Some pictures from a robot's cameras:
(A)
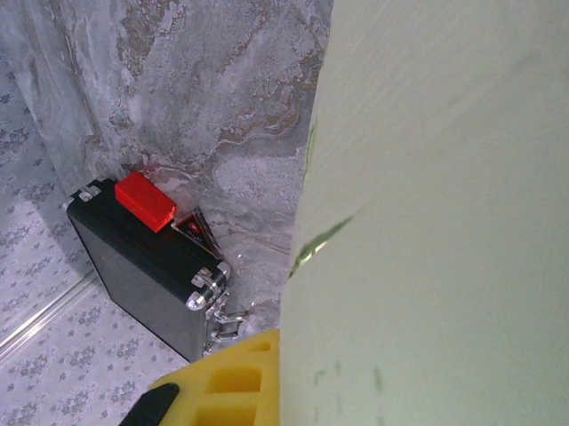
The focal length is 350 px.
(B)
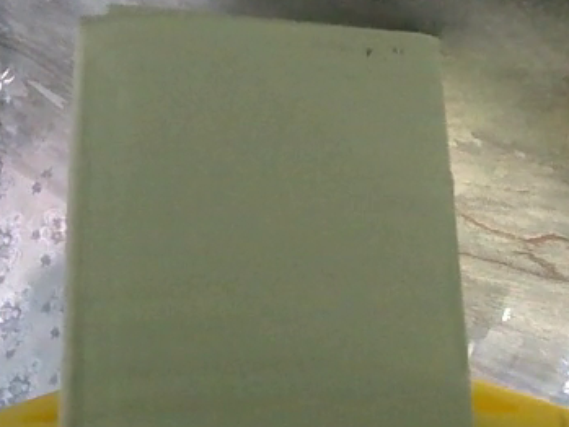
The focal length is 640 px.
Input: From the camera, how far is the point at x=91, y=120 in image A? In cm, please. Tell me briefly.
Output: It's about 36.6 centimeters away.
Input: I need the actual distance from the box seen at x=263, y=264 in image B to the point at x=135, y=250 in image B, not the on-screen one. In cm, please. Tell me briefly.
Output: About 1.2 centimeters apart.
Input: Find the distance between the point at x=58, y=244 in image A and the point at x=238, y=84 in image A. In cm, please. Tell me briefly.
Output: Close to 62.4 centimeters.
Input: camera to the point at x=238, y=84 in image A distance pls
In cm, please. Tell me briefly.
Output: 22.0 centimeters, roughly.
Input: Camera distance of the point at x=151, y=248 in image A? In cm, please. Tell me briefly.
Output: Maybe 37.8 centimeters.
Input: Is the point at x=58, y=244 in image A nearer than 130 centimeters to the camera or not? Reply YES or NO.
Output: YES
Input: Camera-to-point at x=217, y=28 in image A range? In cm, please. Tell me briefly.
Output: That's 20.1 centimeters.
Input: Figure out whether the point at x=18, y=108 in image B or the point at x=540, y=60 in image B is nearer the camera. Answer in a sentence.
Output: The point at x=540, y=60 in image B is the nearer one.
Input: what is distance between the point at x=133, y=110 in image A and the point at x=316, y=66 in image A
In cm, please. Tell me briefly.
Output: Just about 19.6 centimeters.
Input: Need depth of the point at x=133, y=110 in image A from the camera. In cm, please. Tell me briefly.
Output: 30.7 centimeters.
